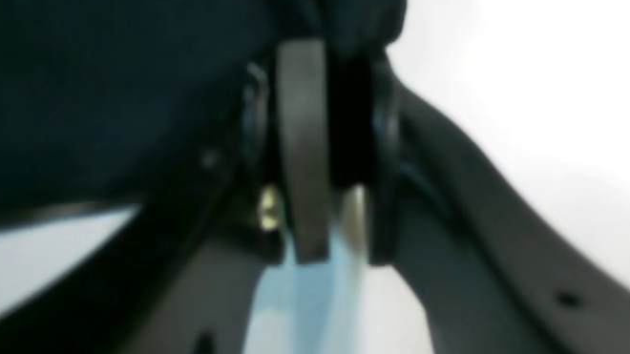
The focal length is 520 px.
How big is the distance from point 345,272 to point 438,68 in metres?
0.052

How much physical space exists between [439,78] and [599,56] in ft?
0.128

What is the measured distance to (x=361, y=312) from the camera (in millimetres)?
124

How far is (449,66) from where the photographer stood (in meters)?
0.119

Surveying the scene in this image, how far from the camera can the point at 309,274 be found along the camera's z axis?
0.406 feet

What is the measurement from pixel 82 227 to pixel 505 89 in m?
0.100

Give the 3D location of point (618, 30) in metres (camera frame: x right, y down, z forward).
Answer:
(0.072, -0.035, 0.118)

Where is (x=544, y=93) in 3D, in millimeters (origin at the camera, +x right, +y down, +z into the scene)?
(54, -20, 119)

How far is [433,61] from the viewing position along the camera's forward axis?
0.388ft

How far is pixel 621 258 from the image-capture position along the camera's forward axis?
123 millimetres

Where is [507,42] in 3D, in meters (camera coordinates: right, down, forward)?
(0.045, -0.032, 0.118)

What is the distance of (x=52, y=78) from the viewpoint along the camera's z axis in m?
0.117

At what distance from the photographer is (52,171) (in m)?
0.118

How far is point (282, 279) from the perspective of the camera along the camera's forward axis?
12.4cm

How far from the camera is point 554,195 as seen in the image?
12.1cm
